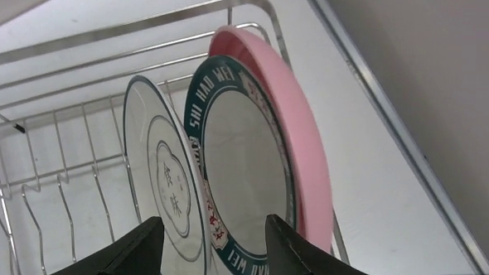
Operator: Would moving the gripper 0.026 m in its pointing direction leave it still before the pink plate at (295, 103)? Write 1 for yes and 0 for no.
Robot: 1
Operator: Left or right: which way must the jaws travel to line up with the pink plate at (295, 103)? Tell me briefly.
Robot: That's right.
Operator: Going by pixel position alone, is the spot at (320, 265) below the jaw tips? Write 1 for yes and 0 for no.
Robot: 1.
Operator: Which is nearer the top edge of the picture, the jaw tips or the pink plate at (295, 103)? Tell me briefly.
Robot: The pink plate at (295, 103) is nearer the top of the picture than the jaw tips.
